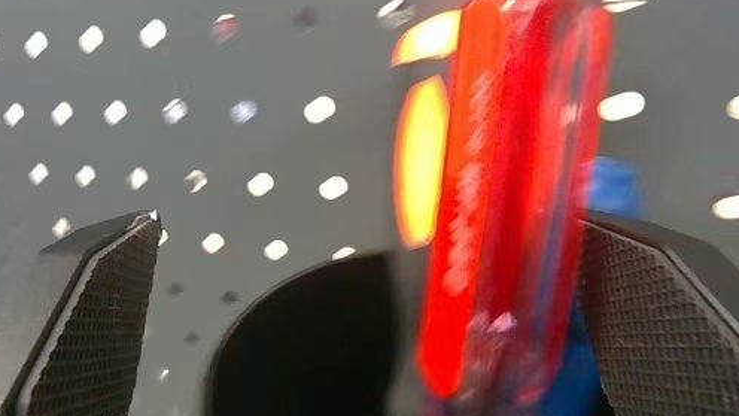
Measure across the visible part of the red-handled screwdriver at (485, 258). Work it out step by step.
True size: about 2.2 cm
Opposite edges: (430, 251), (577, 271)
Apparent size = sqrt((577 - 430)^2 + (271 - 251)^2) = 148 px
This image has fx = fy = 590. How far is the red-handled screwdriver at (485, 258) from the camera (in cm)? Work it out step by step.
Depth = focal length * true size / apparent size = 590 * 2.2 / 148 = 8.8 cm
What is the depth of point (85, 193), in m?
0.193
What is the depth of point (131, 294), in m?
0.089
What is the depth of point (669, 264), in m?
0.073
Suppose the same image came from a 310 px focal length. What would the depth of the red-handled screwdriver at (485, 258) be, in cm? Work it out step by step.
Depth = focal length * true size / apparent size = 310 * 2.2 / 148 = 4.6 cm
